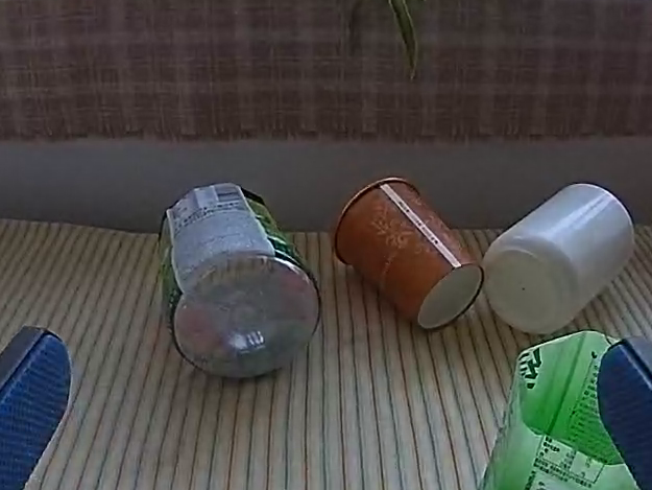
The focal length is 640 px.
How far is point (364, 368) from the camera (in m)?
0.35
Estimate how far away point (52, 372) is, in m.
0.10
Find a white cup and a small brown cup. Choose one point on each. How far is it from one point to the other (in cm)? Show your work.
White cup: at (560, 256), depth ≈ 35.1 cm
Small brown cup: at (391, 237), depth ≈ 38.5 cm
Gap across the image ≈ 9.6 cm
Depth gap = 38.5 - 35.1 = 3.4 cm
Distance = √(gap across the image² + depth gap²) = √(9.6² + 3.4²) = 10.2 cm
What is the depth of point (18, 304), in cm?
38.5
